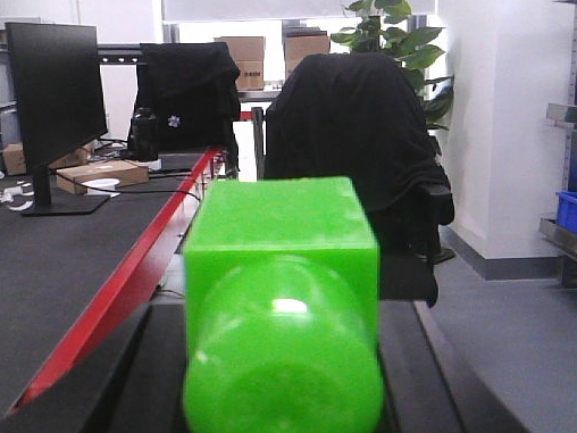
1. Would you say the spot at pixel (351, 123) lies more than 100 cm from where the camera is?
Yep
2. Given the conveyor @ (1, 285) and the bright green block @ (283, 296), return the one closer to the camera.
The bright green block is the nearer one.
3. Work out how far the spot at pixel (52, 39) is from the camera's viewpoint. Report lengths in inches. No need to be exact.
Around 52 in.
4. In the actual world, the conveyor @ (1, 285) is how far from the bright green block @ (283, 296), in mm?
It comes to 1018 mm.
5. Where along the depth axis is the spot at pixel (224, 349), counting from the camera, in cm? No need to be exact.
Estimated at 8 cm.
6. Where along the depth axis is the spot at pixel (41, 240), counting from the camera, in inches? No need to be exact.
Its depth is about 47 in.
